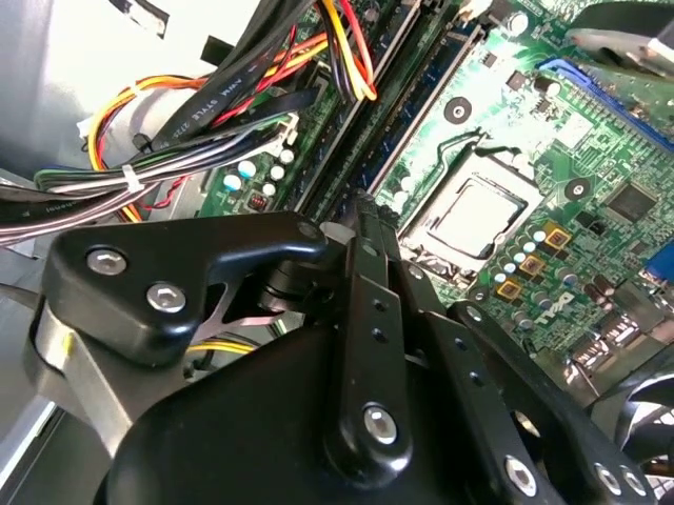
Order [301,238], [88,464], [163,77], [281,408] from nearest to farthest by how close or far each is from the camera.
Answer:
[281,408]
[301,238]
[163,77]
[88,464]

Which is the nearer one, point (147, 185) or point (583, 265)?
point (147, 185)

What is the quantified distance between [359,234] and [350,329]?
0.174 ft

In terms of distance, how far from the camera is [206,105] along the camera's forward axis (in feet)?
0.395

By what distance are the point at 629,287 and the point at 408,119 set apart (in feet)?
0.540

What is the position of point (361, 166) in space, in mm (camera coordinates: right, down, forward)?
(12, -37, 185)

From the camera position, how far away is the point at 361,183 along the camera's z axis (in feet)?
0.607

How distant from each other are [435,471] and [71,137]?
0.713ft

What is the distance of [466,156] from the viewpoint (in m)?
0.188

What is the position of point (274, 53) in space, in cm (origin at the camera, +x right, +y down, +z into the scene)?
(-1.6, -5.2, 11.0)

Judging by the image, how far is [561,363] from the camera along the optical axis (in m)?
0.263

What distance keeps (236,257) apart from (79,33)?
157 mm

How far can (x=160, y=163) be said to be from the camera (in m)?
0.123

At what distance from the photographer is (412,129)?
0.556 feet

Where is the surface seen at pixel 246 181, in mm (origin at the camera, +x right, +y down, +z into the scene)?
(-41, -32, 194)

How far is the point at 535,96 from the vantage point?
17.7 cm

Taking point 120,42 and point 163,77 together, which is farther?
point 120,42

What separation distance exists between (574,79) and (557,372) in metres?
0.181

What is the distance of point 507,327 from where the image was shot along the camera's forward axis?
244mm

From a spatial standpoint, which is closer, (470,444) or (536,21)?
(470,444)

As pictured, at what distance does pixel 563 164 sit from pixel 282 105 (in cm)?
13.8

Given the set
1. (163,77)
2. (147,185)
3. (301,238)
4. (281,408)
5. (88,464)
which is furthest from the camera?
(88,464)

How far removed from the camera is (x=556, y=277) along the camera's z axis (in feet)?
0.751
